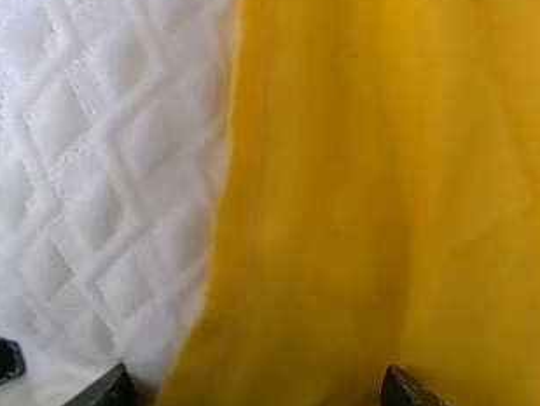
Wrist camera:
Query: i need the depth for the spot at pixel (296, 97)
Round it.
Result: Approximately 14 cm.
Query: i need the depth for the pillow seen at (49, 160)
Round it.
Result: Approximately 13 cm.
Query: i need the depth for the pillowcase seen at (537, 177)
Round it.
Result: Approximately 16 cm.
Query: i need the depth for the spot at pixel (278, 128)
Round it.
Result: Approximately 14 cm.
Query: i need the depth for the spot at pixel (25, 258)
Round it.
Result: Approximately 13 cm.
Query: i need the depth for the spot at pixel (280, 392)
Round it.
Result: Approximately 14 cm.
